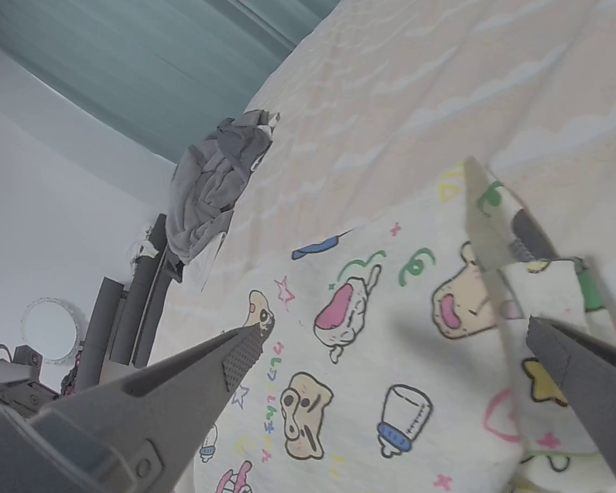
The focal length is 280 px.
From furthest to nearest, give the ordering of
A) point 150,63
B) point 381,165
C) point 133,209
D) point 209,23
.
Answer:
point 133,209 → point 150,63 → point 209,23 → point 381,165

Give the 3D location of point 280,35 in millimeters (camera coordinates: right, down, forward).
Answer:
(-203, -1072, 1243)

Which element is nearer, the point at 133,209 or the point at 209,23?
the point at 209,23

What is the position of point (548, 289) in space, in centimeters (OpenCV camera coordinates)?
(8.2, 1.9, 7.7)

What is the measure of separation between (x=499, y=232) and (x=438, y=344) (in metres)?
0.058

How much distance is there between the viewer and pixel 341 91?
1.191ft

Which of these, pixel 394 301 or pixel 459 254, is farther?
pixel 394 301

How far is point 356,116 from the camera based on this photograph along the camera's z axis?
0.289m

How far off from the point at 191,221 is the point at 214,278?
0.149 meters

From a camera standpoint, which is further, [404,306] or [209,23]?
[209,23]

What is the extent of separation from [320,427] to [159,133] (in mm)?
2520

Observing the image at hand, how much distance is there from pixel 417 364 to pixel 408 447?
1.35 inches

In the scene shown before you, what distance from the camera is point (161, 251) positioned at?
227.9 centimetres

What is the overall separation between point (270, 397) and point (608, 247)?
0.201 metres

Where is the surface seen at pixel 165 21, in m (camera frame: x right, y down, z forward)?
(-0.881, -1.163, 1.229)

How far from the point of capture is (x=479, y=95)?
0.147 metres

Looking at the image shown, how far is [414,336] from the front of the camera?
0.363ft

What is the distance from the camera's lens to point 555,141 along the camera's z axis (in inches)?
3.78

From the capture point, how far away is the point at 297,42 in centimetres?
126.1

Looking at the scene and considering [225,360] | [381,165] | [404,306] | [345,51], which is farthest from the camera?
[345,51]

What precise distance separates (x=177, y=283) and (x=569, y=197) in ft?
3.178

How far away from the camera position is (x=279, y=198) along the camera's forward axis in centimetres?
38.8

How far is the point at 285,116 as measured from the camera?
588 millimetres
